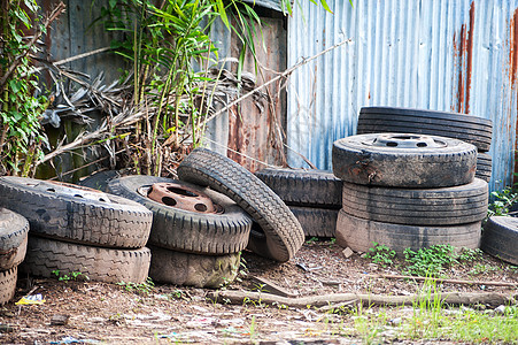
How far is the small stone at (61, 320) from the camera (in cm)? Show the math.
Edge pixels: (50, 319), (68, 319)
True size ≈ 9.1 cm
Size in pixels = 68 - 50 = 18 px
Focal length ≈ 1150 px
Depth = focal length · true size / size in pixels = 1150 · 9.1 / 18 = 581.4 cm
